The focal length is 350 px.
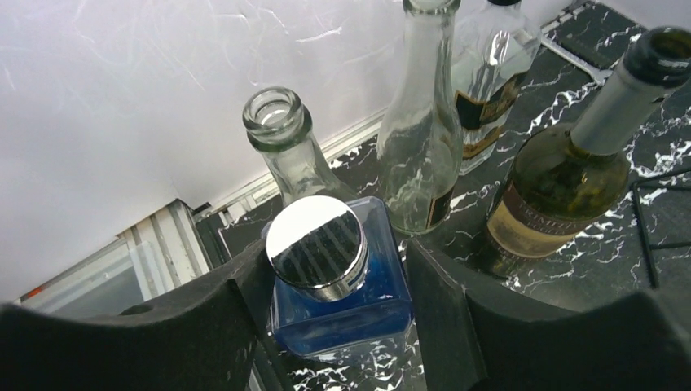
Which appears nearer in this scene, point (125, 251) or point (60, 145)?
point (60, 145)

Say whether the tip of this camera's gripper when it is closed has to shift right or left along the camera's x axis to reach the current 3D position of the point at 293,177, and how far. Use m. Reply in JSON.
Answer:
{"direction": "left", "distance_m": 0.026}

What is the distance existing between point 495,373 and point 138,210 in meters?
0.518

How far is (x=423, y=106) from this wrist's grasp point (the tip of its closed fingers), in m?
0.152

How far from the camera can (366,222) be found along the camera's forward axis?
159 mm

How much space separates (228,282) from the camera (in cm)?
9.3

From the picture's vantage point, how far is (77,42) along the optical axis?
0.964ft

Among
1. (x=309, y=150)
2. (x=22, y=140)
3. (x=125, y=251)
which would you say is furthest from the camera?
(x=125, y=251)

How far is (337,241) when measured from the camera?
0.121 meters

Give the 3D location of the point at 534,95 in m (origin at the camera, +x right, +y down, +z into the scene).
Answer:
(0.273, -0.150, 0.507)

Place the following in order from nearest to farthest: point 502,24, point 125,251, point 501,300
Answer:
1. point 501,300
2. point 502,24
3. point 125,251

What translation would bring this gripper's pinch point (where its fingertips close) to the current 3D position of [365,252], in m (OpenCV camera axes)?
(0.009, 0.000, -0.022)

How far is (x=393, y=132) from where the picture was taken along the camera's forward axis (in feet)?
0.954

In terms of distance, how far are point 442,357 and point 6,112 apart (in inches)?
15.82

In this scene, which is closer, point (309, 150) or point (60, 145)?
point (309, 150)

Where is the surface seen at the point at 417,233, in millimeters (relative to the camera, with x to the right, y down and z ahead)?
(87, 41, 429)

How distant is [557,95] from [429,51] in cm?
38.5

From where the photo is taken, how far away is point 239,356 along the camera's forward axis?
9.6 cm

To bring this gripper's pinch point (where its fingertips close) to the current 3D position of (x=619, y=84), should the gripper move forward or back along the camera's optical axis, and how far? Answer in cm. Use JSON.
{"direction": "forward", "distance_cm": 2.7}

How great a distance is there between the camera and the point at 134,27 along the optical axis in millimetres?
307

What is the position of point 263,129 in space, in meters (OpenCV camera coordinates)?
(-0.038, -0.032, 0.162)

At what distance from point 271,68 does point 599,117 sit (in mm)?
335

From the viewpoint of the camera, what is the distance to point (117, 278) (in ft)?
1.535

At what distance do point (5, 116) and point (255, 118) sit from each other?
0.296 metres

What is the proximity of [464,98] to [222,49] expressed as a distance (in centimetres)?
25.3

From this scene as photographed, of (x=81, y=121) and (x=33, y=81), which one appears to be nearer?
(x=33, y=81)

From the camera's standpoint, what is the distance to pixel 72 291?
1.534 feet
